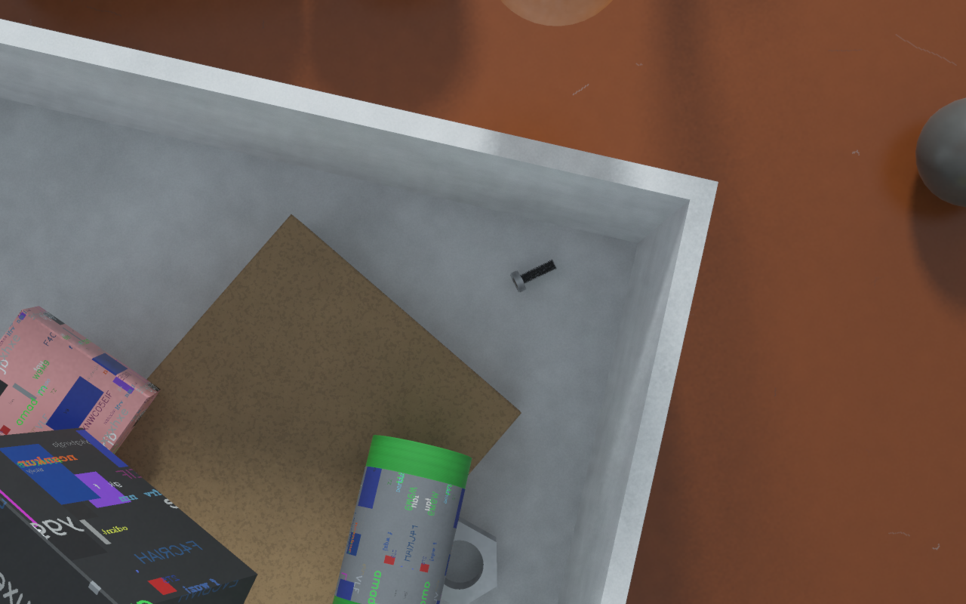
Q: What's the depth to the bolt @ column 531, row 275? Round it.
A: 0.65 m
Q: Tell me the distance between the spot at column 339, row 87 and the bolt @ column 531, row 275. Round it.
A: 0.15 m
Q: 1 m: is the spot at column 63, row 226 farther than that from the camera? Write 1 for yes and 0 for no.
A: 0
Q: Determine whether the spot at column 339, row 87 is positioned at a distance of less than 0.5 m from the camera. Write 1 for yes and 0 for no.
A: 0
